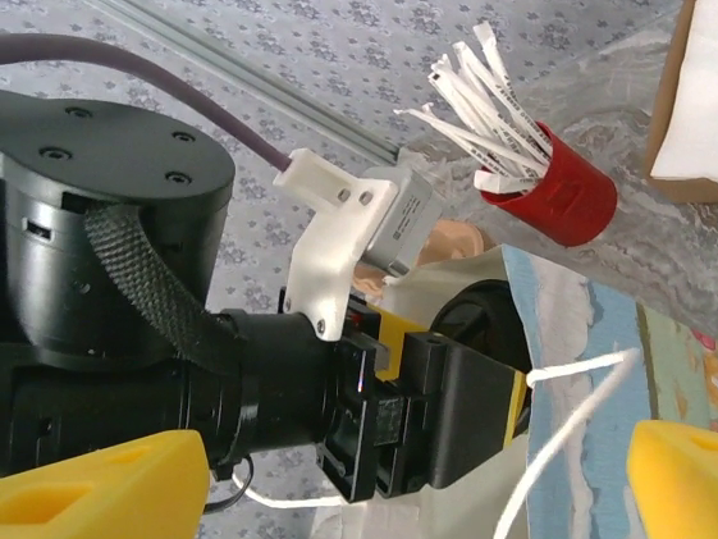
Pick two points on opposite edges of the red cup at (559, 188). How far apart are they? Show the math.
Actual size ~ 8.3 cm
Opposite edges: (531, 224), (584, 159)
Apparent size = sqrt((584 - 531)**2 + (224 - 159)**2) = 84 px
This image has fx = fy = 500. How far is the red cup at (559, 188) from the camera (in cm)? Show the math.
Distance from the camera = focal length * actual size / apparent size = 500 * 8.3 / 84 = 49.4 cm
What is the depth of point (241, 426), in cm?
18.1
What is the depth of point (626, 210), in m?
0.519
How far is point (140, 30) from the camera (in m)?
0.748
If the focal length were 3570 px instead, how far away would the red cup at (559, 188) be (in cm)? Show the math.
Distance from the camera = focal length * actual size / apparent size = 3570 * 8.3 / 84 = 352.8 cm
